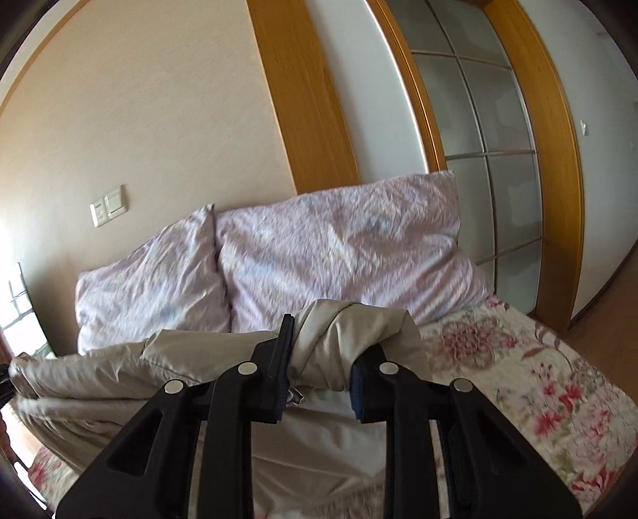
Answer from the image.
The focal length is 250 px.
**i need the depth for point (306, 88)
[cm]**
51 cm.

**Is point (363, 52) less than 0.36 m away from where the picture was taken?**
No.

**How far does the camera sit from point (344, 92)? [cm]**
52 cm.

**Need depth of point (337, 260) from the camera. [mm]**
457 mm.

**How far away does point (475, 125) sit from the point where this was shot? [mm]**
817 mm.

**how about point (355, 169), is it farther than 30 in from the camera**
No.

